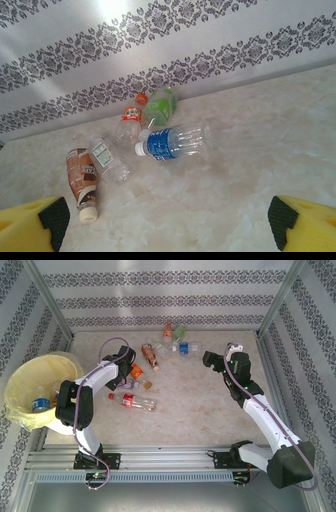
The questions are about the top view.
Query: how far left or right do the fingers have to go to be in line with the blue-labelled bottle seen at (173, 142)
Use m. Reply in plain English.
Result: Around 0.011m right.
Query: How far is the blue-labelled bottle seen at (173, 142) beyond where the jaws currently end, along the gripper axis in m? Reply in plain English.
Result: 0.270m along the approach axis.
